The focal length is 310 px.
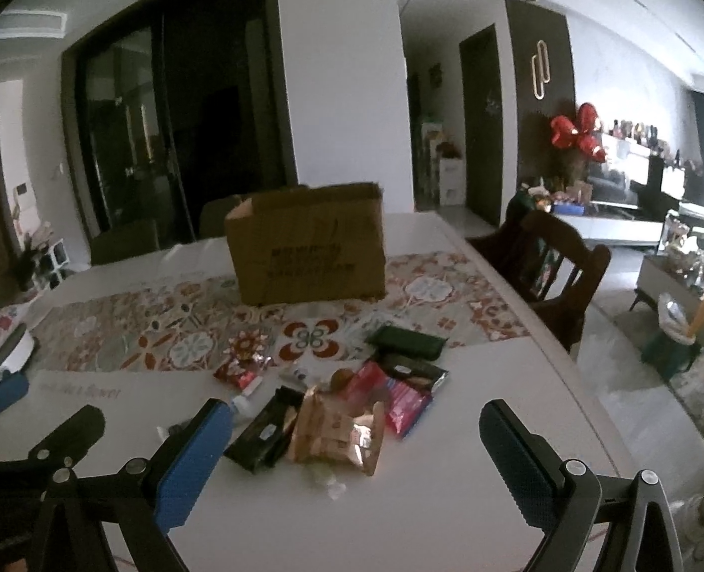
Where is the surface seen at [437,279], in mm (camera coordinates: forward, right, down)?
(504, 142, -12)

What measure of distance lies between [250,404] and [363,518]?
0.171 m

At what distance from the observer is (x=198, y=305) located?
0.510 metres

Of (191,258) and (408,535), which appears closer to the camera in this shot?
(408,535)

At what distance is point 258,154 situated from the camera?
62.12 inches

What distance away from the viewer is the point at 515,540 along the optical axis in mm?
146

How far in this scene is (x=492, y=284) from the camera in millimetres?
472

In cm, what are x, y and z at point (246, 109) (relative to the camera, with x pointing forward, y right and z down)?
(145.2, -58.6, -99.3)

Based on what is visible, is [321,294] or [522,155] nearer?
[321,294]

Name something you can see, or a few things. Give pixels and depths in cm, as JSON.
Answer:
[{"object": "open cardboard box", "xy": [309, 245], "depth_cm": 42.9}, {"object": "tan packets", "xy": [336, 431], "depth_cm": 22.9}, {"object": "wooden chair", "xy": [552, 275], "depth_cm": 56.0}, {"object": "black packet", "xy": [266, 431], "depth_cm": 24.6}, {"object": "pink packet", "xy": [402, 401], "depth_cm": 27.3}, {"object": "dark green packet", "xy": [407, 341], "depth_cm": 35.3}]

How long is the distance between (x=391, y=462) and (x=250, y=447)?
12.2 cm

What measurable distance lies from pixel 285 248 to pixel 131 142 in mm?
1812

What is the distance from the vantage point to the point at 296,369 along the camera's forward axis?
33.2 centimetres

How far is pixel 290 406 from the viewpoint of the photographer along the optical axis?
0.271m

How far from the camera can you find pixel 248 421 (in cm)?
27.9

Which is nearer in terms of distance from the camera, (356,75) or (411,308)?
(411,308)

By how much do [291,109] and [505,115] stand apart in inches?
76.08

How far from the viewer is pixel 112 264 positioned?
85.7cm
